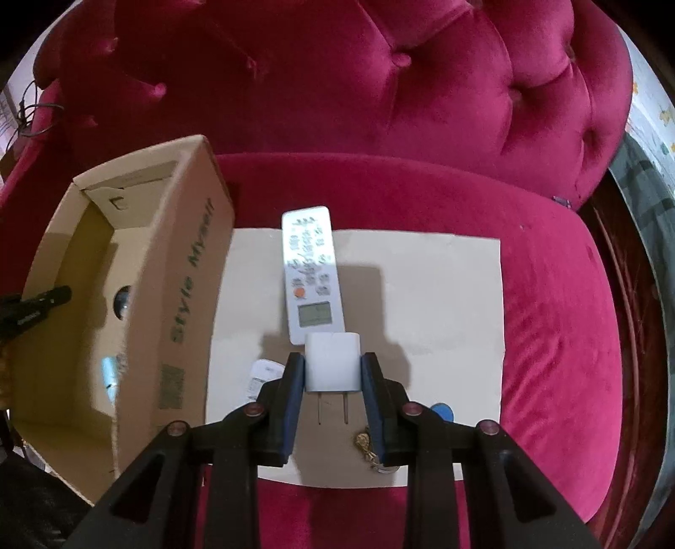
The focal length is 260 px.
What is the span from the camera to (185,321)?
0.582ft

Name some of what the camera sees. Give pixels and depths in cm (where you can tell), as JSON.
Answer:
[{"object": "gold keychain", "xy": [367, 444]}, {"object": "white charger", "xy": [332, 365], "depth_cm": 11.3}, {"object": "beige sheet", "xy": [443, 304], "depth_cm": 23.5}, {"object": "white remote", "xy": [311, 270], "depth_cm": 23.3}, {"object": "blue tag", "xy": [441, 412]}, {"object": "red sofa", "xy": [422, 106], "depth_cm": 27.0}]

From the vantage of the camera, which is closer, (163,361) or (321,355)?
(321,355)

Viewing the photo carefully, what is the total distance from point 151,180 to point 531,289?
1.472 ft

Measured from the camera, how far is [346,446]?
19.4 centimetres

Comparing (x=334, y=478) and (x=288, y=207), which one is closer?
(x=334, y=478)

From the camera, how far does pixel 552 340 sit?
0.744 feet

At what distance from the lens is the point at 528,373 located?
21.5cm

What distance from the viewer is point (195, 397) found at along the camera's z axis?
184 mm

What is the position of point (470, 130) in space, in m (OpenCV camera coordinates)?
(0.196, -0.233, 0.282)

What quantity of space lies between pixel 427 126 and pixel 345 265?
243 millimetres

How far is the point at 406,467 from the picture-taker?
186mm

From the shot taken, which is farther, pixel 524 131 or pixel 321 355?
pixel 524 131

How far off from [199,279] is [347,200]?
0.185 metres

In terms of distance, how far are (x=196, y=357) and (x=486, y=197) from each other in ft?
1.301

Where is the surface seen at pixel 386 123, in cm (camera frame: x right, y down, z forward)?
(7.2, -23.4, 29.9)

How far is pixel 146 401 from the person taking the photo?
11.9 centimetres

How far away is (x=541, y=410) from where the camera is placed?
20.1cm
